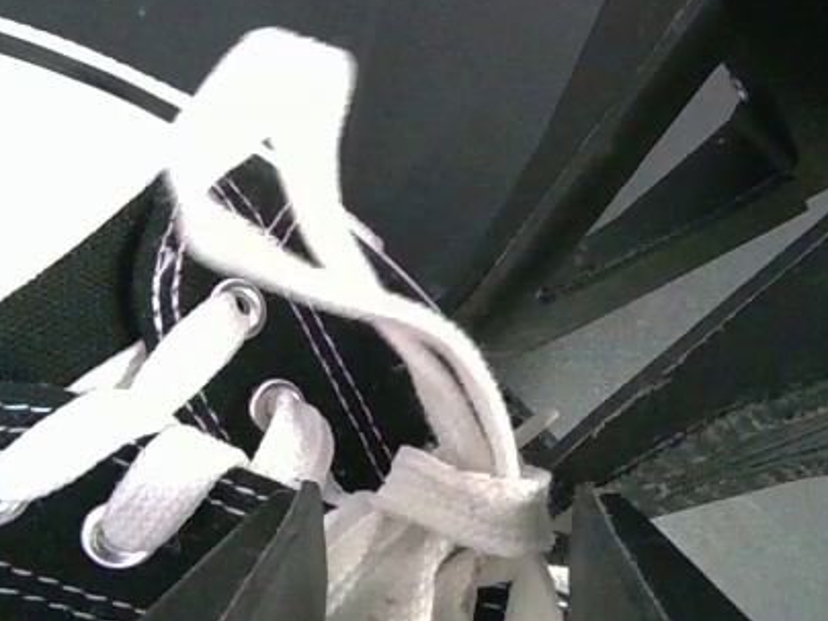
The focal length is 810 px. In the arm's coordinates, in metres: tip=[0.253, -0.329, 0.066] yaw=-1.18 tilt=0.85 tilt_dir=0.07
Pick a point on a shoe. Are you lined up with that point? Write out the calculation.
Shoe: pixel (46, 415)
Going straight down, the gripper lands at: (443, 537)
Error right in the picture ≈ -0.048 m
Error up in the picture ≈ 0.014 m
Picture right, in the arm's axes = (cos(yaw), sin(yaw)) = (cos(-1.18), sin(-1.18)) = (0.381, -0.925)
Picture up, in the arm's axes = (-sin(yaw), cos(yaw)) = (0.925, 0.381)
Move = error right × picture right + error up × picture up = -0.048 × (0.381, -0.925) + 0.014 × (0.925, 0.381) = (-0.005, 0.050) m
Goal = tip + move = (0.253, -0.329) + (-0.005, 0.050) = (0.248, -0.279) m
Distance to move = √((-0.005)² + 0.050²) = 0.050 m
Lined up (within 0.02 m)? 0.050 ≥ 0.02, so no
